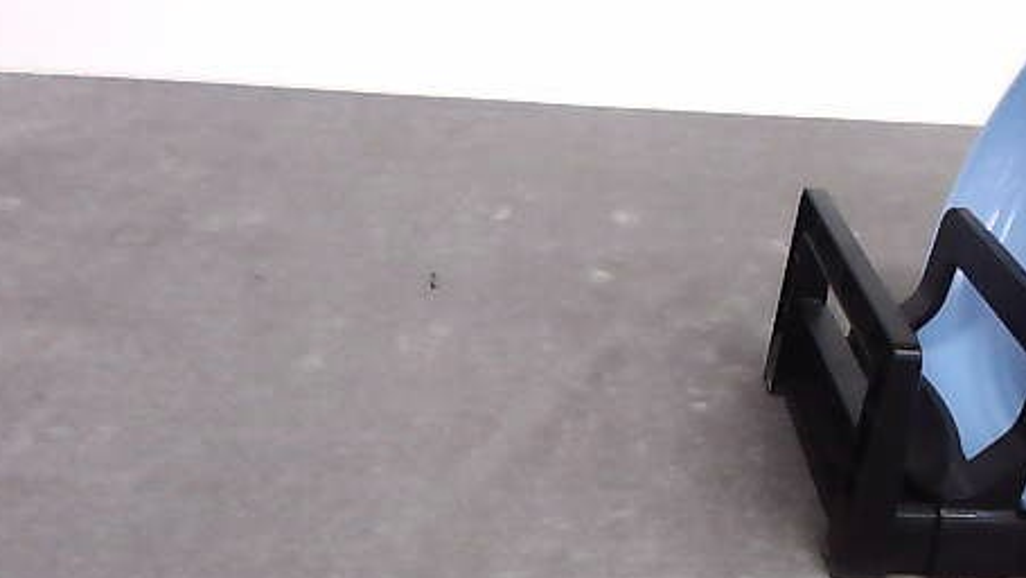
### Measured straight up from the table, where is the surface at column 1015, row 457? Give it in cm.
3.8 centimetres

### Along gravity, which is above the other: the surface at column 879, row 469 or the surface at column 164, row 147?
the surface at column 879, row 469

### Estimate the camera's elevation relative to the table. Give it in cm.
20.5 centimetres

